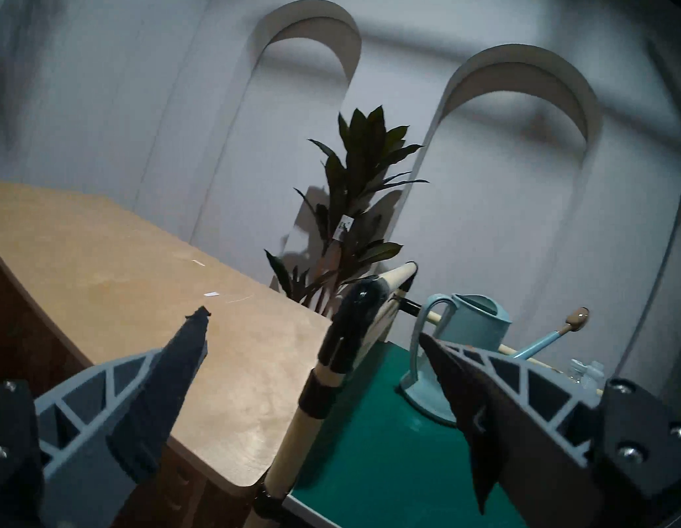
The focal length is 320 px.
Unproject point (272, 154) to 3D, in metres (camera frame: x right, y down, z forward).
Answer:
(-0.431, -0.703, 2.004)

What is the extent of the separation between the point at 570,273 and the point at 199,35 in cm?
265.2

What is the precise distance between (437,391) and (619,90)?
5.860 ft

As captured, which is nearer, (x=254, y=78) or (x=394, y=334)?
(x=394, y=334)

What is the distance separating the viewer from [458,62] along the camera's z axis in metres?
1.52

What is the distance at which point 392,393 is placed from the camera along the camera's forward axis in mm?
579

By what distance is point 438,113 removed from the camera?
1622mm

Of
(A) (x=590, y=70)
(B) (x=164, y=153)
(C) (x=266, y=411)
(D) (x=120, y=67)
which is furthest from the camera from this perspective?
(B) (x=164, y=153)

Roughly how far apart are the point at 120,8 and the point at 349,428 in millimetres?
2263

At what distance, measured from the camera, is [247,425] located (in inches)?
15.40

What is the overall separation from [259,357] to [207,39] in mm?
2289

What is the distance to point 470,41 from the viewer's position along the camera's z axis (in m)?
1.50

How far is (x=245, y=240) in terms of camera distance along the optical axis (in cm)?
207.6

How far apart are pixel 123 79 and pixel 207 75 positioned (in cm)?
52.9

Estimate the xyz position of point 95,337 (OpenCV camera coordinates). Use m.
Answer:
(-0.350, 0.107, 0.410)

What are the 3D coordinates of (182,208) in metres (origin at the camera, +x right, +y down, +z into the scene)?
(-1.039, -0.366, 2.010)

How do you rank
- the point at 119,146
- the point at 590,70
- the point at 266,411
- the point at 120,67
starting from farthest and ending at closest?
the point at 119,146
the point at 120,67
the point at 590,70
the point at 266,411

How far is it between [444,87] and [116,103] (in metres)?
1.88

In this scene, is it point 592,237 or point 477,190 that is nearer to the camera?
point 592,237

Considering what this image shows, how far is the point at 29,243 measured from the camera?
21.82 inches

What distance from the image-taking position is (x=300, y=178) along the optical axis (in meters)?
1.95

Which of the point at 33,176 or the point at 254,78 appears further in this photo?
the point at 254,78

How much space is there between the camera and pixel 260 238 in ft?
6.70
